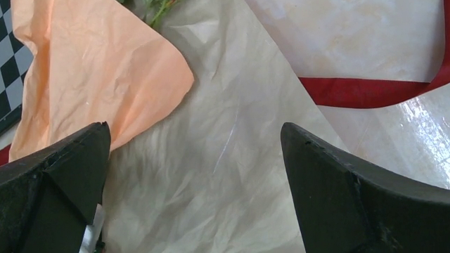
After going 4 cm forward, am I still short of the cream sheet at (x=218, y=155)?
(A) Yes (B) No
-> A
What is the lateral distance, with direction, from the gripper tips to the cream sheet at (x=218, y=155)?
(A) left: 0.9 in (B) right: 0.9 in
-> B
